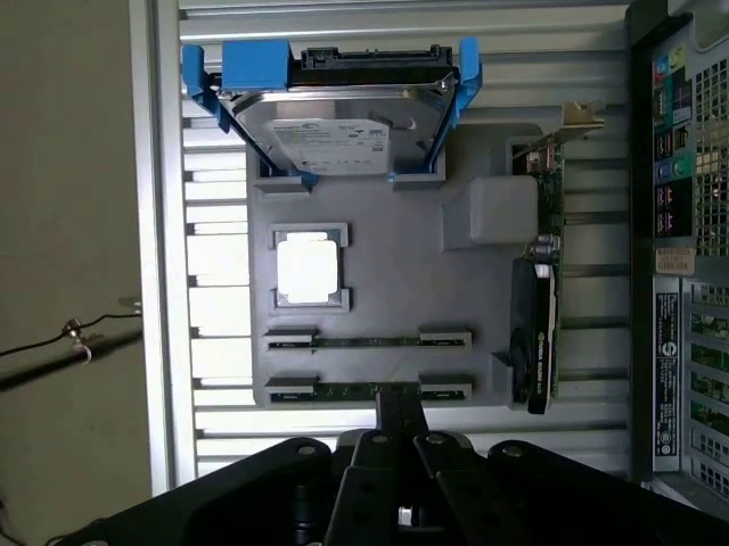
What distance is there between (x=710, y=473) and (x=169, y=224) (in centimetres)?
42.1

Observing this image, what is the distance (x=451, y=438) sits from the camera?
11.3 cm

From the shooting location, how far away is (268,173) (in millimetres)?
304

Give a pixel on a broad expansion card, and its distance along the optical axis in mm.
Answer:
(538,307), 257 mm

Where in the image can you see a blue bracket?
[256, 65]

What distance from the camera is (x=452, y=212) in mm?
271

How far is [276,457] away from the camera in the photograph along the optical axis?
0.326ft

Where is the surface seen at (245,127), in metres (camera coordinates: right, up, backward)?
(-0.057, 0.073, -0.217)

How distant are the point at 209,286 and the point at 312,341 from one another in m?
0.10

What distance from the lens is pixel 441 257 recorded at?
12.98 inches

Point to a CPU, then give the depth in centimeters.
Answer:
(306, 270), 31.9 centimeters

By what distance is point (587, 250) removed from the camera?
1.100 feet

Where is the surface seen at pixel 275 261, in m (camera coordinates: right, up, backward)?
(-0.066, 0.013, -0.333)

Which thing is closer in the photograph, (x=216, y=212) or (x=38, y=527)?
(x=216, y=212)

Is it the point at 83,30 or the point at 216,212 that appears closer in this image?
the point at 216,212

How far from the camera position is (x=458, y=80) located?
0.589 ft

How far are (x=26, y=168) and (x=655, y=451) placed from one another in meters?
1.52

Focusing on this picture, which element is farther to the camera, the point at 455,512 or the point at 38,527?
the point at 38,527

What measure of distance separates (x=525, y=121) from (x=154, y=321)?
32.0 centimetres

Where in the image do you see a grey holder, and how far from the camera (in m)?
(387, 284), 0.331 m

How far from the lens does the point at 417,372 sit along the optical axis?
1.091ft
